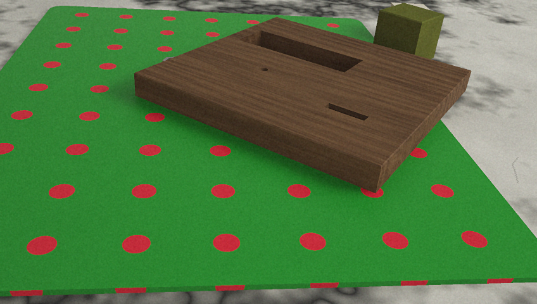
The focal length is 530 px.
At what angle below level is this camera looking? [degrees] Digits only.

31

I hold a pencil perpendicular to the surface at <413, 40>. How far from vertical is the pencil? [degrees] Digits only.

90

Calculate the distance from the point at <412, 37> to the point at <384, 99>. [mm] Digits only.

83

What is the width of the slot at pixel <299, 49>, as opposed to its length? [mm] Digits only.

24

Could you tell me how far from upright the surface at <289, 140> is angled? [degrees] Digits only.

0

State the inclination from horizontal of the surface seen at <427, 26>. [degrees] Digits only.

90

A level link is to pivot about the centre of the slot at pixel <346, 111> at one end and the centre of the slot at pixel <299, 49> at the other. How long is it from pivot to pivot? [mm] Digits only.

78

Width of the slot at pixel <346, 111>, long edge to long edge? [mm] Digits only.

5

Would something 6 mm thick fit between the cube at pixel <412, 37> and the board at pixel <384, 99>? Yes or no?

Yes

